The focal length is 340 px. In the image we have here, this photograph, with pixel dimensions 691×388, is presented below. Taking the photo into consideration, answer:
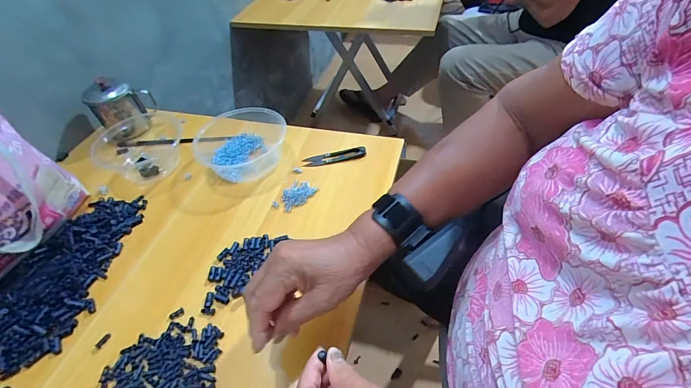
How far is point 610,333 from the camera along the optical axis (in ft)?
0.593

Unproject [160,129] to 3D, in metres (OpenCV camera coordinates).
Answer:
(-0.345, -0.120, 0.629)

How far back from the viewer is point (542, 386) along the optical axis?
0.207 metres

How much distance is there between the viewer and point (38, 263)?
1.438ft

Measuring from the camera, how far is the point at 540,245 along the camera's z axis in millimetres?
245

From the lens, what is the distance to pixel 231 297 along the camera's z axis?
404 mm

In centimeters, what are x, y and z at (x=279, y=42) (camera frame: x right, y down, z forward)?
(-22.4, -51.7, 115.1)

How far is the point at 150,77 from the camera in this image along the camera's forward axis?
791 millimetres

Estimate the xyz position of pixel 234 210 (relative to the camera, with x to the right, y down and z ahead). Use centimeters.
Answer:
(-16.3, 2.4, 49.6)

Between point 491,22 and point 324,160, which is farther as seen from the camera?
point 491,22

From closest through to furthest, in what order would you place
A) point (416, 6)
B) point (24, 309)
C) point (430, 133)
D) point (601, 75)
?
point (601, 75), point (24, 309), point (416, 6), point (430, 133)

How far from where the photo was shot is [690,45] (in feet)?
0.585

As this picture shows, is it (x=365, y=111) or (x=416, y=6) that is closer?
(x=416, y=6)

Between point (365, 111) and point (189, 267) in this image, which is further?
point (365, 111)

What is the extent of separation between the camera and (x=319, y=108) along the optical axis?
1371mm

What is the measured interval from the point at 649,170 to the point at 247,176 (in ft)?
1.555

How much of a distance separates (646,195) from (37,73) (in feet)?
2.545

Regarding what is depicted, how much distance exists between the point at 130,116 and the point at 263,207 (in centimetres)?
31.5

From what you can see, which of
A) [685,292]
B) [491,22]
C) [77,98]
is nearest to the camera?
[685,292]

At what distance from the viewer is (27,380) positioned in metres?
0.356

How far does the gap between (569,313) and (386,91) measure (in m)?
1.280

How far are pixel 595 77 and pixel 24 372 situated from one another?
599 millimetres

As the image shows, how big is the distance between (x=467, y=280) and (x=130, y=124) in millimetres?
603
